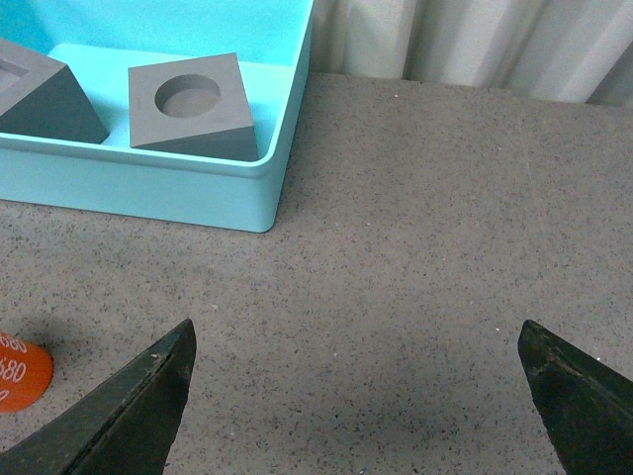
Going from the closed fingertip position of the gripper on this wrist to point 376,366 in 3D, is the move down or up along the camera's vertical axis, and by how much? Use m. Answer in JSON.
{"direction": "down", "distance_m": 0.068}

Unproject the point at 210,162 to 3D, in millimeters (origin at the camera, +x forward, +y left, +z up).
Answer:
(252, 68, 51)

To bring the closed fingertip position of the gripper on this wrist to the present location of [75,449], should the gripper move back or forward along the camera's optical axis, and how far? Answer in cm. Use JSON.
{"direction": "back", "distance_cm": 4.1}

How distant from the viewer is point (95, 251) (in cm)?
32.8

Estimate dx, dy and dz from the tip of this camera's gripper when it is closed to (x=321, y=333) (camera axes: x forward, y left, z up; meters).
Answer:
(0.198, 0.004, -0.047)

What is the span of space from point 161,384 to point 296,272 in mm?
243

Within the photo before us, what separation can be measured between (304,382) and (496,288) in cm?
17.2

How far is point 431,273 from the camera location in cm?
32.6

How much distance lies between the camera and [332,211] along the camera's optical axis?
13.97 inches

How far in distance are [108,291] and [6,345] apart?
7.8 cm

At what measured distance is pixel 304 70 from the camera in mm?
372

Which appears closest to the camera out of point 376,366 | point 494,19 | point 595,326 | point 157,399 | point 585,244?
point 157,399

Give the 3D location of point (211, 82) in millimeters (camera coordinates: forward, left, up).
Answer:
(320, 87, 131)

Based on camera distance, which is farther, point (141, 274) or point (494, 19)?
point (494, 19)

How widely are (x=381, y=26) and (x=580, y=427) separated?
419mm

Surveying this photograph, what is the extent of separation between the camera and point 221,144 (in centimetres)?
29.9

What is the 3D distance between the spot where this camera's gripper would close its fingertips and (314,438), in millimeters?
197

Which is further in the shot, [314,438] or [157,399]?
[314,438]

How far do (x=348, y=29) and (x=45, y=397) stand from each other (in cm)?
44.6

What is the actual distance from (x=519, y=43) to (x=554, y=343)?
48.2 centimetres

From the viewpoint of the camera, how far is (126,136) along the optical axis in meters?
0.392

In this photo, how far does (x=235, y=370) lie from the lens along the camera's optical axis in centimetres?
28.4

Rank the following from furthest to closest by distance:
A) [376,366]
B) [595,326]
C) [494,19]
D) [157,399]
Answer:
[494,19] → [595,326] → [376,366] → [157,399]

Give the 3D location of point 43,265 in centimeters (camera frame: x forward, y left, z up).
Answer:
(32.1, 22.6, -1.9)

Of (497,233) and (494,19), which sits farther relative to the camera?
(494,19)

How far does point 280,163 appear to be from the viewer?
1.010 ft

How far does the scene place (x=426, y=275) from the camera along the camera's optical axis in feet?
1.064
